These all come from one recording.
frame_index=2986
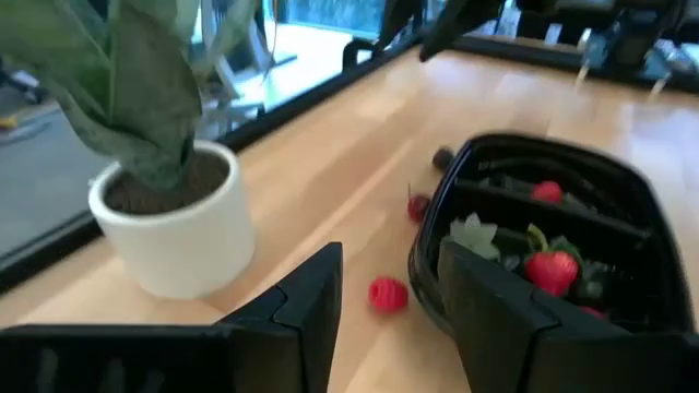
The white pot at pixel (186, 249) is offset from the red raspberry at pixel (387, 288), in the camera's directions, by 12.6 centimetres left, 2.9 centimetres up and 1.8 centimetres back.
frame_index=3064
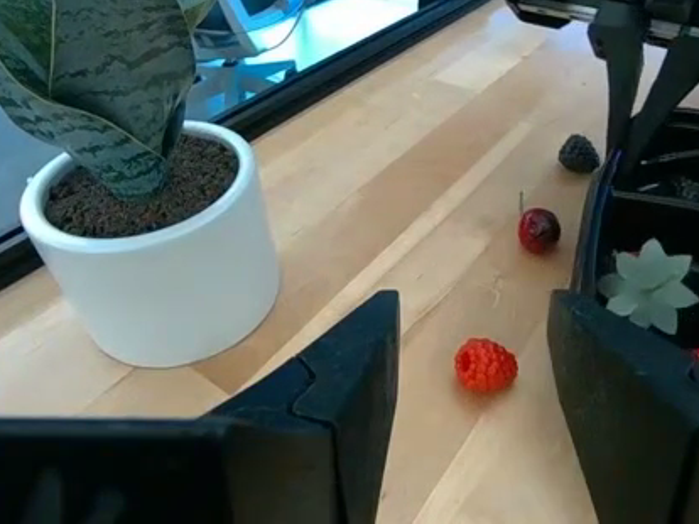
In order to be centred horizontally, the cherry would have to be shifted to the left.
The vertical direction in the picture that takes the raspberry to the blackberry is up.
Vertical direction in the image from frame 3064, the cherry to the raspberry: down.
